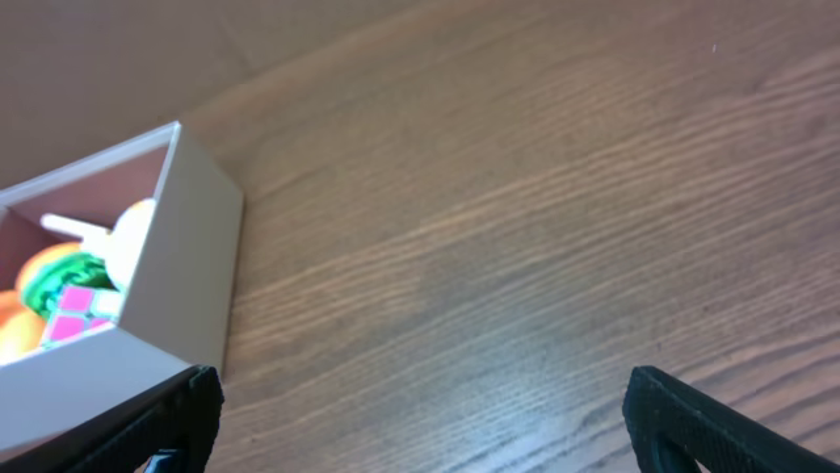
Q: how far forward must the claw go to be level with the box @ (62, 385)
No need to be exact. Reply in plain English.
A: It's 5in.
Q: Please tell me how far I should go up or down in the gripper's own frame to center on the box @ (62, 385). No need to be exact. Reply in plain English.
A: The gripper should go 5in down.
